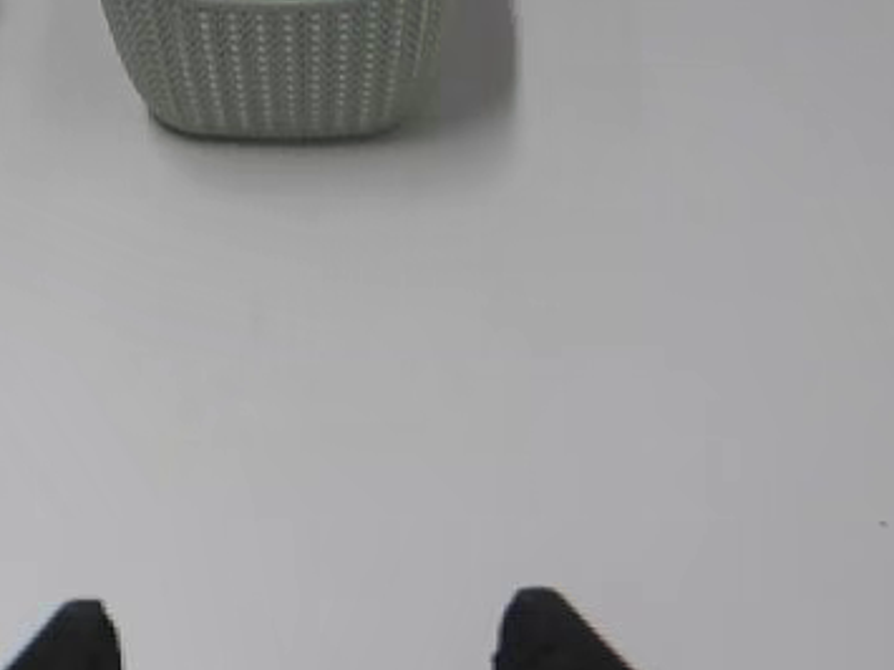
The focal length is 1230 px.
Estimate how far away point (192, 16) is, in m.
0.47
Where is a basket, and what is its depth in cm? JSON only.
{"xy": [227, 59], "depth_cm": 47.8}
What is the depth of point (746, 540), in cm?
39.8
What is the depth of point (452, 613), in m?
0.38
